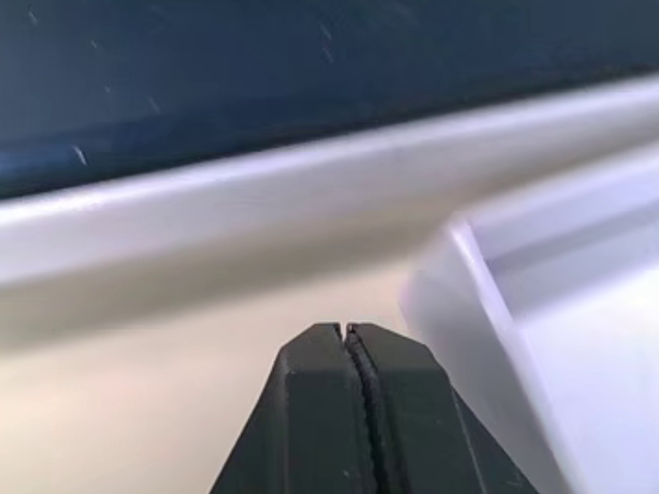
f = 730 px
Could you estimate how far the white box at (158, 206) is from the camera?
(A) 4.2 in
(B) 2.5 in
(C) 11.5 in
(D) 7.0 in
A
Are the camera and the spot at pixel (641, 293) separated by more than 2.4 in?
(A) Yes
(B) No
A
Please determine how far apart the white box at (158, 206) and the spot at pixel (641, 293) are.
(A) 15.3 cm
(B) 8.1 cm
B
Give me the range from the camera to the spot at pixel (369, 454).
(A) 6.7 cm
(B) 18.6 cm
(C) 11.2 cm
A
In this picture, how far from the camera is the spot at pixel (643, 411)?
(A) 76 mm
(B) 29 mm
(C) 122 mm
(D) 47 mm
C
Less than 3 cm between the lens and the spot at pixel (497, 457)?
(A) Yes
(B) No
B
